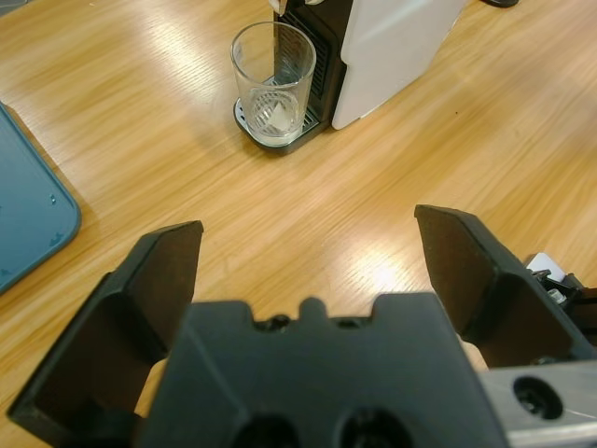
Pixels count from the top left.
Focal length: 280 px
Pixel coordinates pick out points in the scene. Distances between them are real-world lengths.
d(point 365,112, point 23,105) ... 0.408 m
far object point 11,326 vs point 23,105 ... Point 23,105
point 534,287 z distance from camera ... 0.068 m
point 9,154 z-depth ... 0.290 m
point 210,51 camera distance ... 0.361 m
